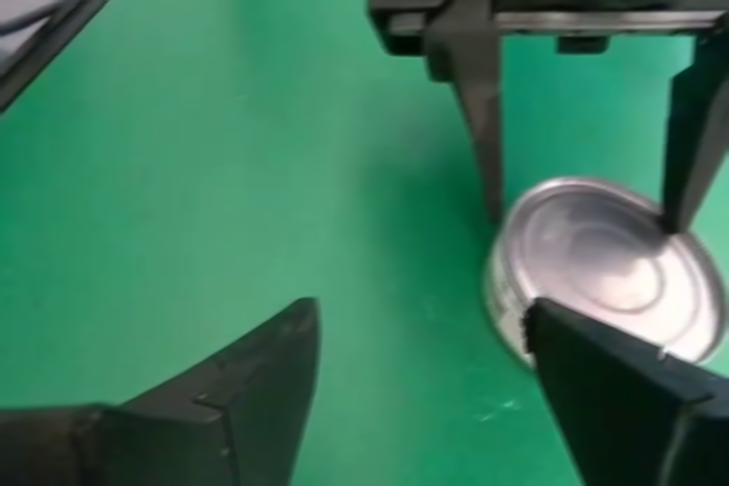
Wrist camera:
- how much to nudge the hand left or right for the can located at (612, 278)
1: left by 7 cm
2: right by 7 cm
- 2: right by 7 cm
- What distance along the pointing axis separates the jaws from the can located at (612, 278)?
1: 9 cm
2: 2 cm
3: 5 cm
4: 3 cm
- 3: 5 cm
